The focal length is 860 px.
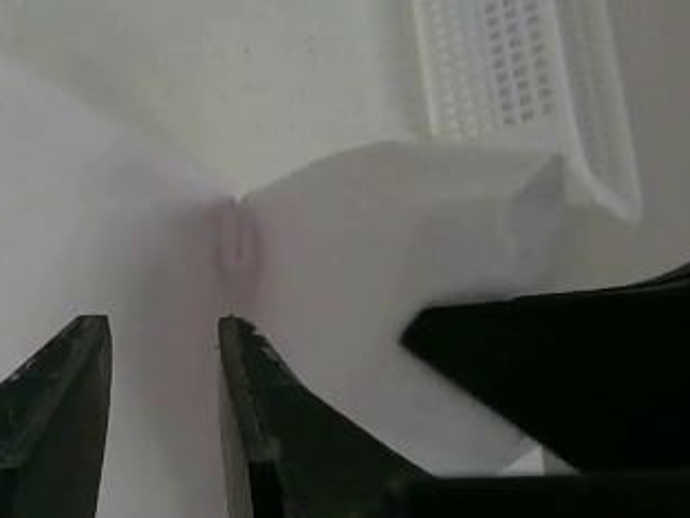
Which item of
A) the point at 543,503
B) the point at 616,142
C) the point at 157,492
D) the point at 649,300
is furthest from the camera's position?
the point at 616,142

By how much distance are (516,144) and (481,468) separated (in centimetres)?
38.7

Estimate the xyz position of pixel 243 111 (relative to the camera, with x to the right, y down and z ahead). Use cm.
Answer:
(-5.1, -7.4, 42.7)

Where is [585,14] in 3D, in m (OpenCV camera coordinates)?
(0.215, -0.223, 0.828)

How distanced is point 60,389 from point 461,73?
57.3 cm

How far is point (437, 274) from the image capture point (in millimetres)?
255

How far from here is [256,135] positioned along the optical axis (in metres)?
0.437

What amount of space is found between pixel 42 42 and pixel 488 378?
0.197 m

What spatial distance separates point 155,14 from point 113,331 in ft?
0.490

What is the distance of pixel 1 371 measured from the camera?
0.265 meters

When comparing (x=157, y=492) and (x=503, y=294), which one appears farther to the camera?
(x=157, y=492)

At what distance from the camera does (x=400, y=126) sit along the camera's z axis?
2.011 feet

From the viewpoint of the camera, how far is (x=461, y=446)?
0.852ft

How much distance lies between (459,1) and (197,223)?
35.5cm

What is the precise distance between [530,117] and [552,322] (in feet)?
1.255

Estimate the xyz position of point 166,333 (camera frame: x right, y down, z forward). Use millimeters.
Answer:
(-73, 31, 344)

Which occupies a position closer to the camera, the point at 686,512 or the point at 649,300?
the point at 686,512

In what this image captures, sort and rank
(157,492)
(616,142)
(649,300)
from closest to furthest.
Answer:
1. (649,300)
2. (157,492)
3. (616,142)

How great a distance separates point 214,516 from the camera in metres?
0.354

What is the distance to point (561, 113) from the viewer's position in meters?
0.594

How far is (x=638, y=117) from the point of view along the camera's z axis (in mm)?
822

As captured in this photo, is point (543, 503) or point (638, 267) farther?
point (638, 267)

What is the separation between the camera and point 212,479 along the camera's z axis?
356 millimetres
